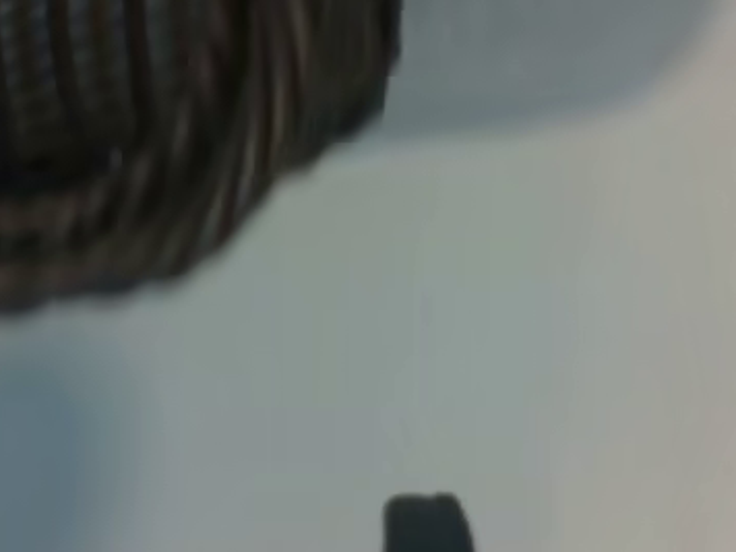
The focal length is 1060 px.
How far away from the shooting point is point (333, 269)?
35.2 cm

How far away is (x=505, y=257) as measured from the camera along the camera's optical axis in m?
0.332

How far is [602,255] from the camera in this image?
32.1cm

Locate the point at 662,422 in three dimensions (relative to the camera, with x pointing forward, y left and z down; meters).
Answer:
(0.302, -0.079, 0.039)

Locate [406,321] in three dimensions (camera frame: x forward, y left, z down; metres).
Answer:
(0.337, -0.012, 0.014)

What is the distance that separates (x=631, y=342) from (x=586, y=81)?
0.278ft

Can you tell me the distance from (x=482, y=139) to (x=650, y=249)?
0.210 feet

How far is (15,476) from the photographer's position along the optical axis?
0.371 m

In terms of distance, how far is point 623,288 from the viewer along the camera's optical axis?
12.46 inches

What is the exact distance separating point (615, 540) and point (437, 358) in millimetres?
71

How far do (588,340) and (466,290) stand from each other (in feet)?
0.130

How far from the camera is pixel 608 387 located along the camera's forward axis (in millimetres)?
309

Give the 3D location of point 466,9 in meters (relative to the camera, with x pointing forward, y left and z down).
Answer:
(0.361, -0.033, -0.091)

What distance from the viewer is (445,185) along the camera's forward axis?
346 millimetres

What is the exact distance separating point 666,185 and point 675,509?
0.303 feet

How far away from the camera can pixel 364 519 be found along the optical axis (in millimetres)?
322

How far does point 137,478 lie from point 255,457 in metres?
0.044

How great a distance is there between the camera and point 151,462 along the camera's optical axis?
0.353 metres
